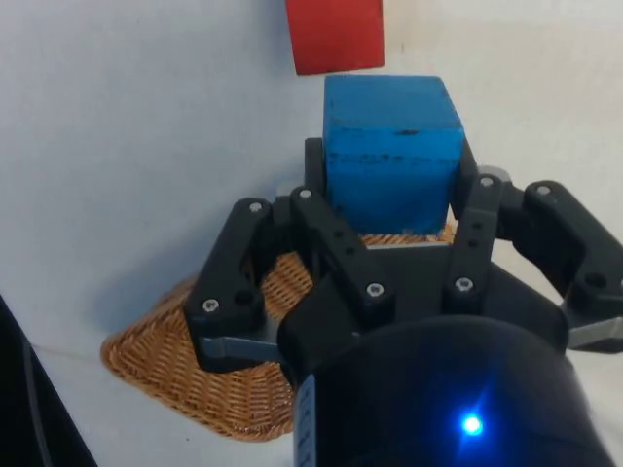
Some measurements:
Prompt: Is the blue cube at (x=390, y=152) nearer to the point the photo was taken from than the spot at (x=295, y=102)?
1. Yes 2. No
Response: 1.

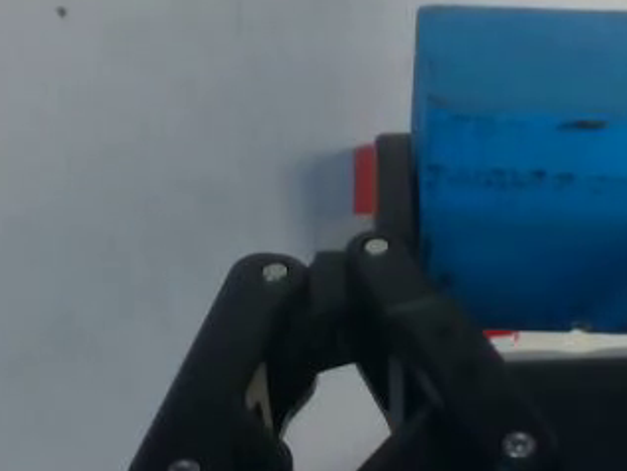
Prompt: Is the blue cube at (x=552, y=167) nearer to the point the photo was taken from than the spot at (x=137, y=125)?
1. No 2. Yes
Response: 2.

